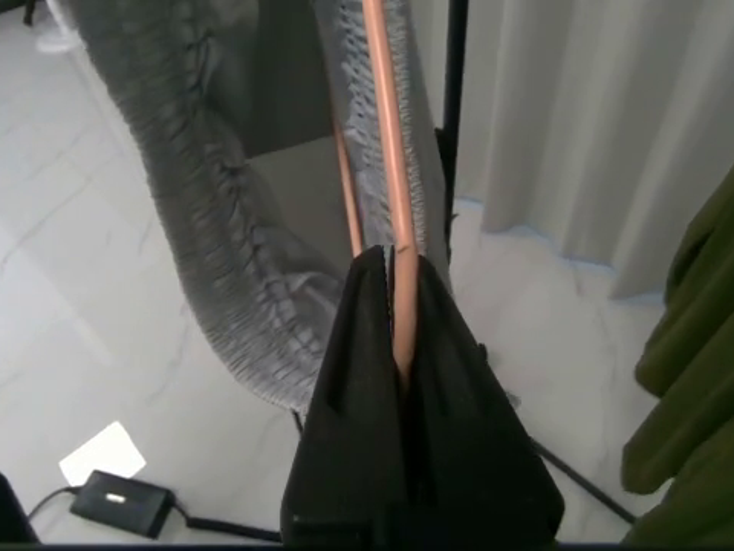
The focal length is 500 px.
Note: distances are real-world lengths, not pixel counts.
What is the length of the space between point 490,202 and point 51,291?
1.367 metres

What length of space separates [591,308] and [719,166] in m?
0.468

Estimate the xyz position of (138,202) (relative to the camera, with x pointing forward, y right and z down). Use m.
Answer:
(1.750, -0.835, -0.266)

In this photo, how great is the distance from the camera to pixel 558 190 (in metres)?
1.334

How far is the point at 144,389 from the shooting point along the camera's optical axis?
4.089ft

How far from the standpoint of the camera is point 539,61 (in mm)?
1137

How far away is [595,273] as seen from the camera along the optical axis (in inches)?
54.84

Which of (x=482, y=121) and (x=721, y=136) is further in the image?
(x=482, y=121)

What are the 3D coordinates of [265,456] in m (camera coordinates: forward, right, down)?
(1.124, -0.236, 0.417)

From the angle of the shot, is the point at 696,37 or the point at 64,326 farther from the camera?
the point at 64,326

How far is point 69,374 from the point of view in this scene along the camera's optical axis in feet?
4.209

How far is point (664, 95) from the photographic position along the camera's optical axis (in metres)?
0.977

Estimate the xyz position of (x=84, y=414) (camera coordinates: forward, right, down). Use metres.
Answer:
(1.207, -0.716, 0.350)

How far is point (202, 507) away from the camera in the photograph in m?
1.055

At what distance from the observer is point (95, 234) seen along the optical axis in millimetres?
1642

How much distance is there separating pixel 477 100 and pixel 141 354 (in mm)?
1138

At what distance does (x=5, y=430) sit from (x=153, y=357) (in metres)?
0.390

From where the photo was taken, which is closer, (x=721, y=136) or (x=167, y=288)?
(x=721, y=136)

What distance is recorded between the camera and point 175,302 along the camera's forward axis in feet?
4.693

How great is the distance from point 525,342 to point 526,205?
0.417m

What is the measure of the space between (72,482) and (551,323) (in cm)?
122.5
